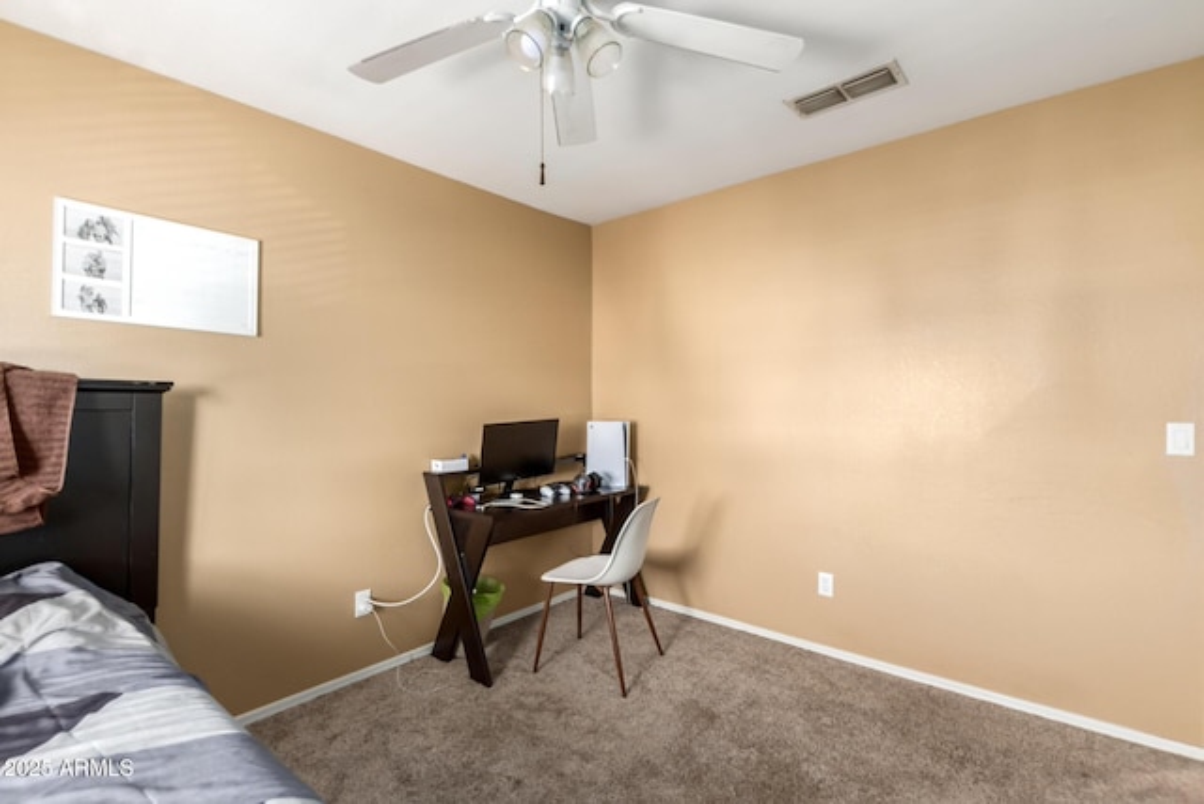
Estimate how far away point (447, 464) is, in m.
2.834
